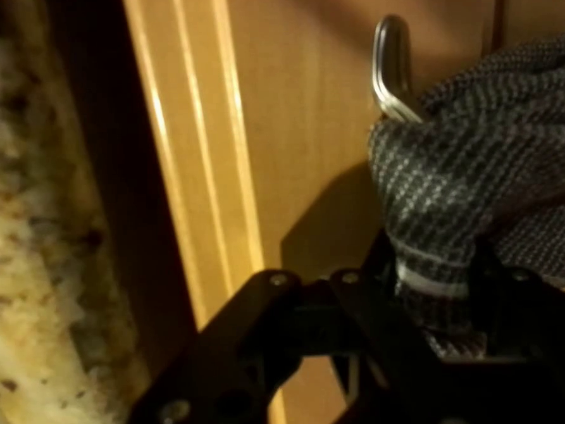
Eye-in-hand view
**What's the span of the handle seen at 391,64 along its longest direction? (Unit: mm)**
32 millimetres

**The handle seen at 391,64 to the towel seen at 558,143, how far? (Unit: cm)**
5.6 centimetres

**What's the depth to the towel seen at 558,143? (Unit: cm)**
13.8 centimetres

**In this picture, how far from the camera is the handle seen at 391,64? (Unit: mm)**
146 millimetres

